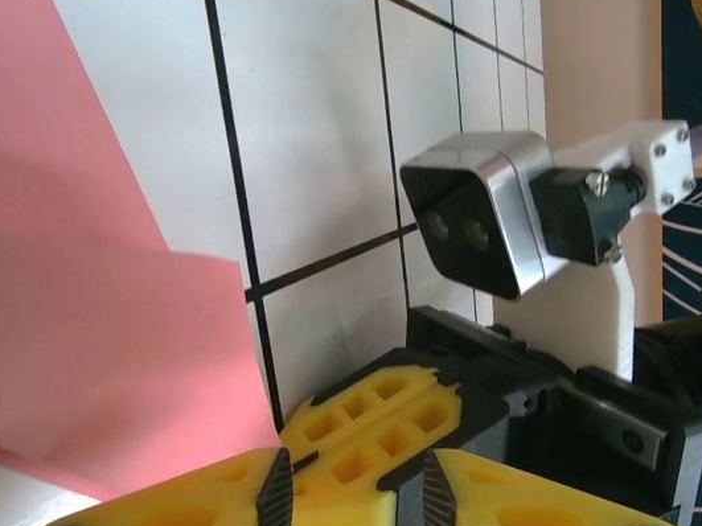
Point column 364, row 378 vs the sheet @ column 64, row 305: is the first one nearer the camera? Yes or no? No
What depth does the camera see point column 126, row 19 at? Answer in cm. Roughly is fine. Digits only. 11
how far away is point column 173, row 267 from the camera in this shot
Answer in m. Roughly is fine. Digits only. 0.12
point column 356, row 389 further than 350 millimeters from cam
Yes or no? No
